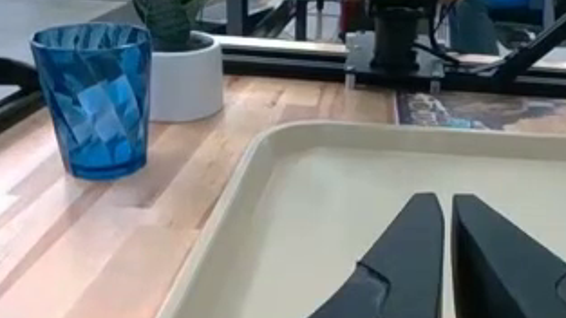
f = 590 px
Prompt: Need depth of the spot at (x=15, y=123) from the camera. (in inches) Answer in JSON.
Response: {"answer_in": 25.0}

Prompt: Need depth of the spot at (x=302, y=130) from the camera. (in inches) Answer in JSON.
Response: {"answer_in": 22.5}

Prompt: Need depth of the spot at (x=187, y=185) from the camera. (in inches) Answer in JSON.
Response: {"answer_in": 20.5}

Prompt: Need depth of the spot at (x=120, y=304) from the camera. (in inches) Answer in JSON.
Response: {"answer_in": 15.2}

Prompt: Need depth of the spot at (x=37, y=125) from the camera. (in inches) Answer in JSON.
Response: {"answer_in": 24.8}

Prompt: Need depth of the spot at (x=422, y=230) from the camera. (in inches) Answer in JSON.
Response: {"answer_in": 3.4}

